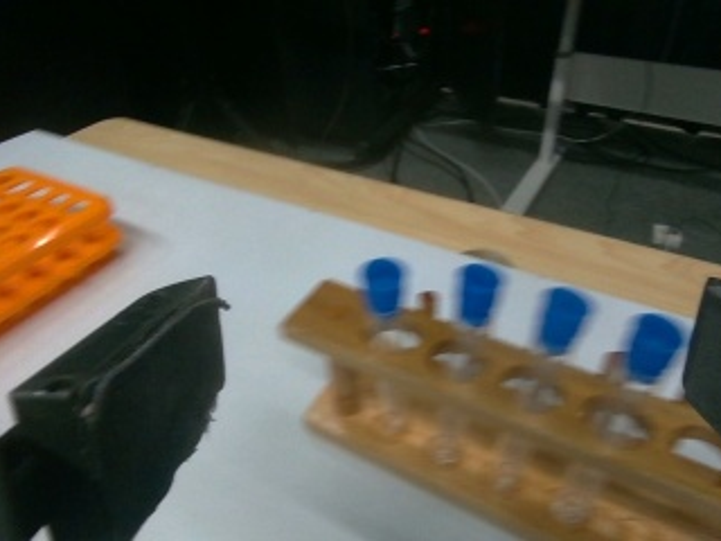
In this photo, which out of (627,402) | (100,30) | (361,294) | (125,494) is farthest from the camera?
(100,30)

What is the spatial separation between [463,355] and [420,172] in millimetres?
1602

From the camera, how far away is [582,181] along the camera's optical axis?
5.239ft

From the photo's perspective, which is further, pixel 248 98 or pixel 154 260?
pixel 248 98

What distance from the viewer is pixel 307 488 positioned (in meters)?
0.24

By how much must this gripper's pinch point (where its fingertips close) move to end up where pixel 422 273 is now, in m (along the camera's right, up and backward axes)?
(0.028, 0.004, -0.249)

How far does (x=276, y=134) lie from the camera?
1.63 m

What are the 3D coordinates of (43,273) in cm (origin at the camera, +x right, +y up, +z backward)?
(-21.9, -0.2, -35.9)

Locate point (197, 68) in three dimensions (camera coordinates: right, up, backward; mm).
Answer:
(-486, 606, -1512)

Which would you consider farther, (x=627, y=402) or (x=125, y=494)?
(x=627, y=402)

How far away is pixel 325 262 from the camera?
38.0cm

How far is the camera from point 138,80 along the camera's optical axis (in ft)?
4.84

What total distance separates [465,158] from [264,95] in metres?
0.73

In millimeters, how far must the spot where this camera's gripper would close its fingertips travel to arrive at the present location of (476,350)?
81

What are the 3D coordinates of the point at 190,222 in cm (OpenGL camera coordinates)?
(-14.5, 4.2, -43.5)

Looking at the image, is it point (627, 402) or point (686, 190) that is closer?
point (627, 402)

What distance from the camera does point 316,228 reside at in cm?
41.3

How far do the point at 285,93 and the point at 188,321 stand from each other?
5.095 feet

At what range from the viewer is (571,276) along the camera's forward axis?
1.233ft

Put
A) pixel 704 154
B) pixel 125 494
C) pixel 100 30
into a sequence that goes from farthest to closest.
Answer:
pixel 704 154
pixel 100 30
pixel 125 494

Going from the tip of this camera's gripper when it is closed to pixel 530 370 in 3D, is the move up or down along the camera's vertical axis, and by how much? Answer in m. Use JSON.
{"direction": "down", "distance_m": 0.032}

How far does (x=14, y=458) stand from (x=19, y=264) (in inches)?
12.99

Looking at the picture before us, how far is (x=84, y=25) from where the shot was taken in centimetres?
130.0

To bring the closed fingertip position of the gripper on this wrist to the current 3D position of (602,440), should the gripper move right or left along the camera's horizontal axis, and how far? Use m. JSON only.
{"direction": "right", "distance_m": 0.064}

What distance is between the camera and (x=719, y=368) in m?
0.07

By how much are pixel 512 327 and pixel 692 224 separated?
1404mm

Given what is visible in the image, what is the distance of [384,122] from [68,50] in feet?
3.13
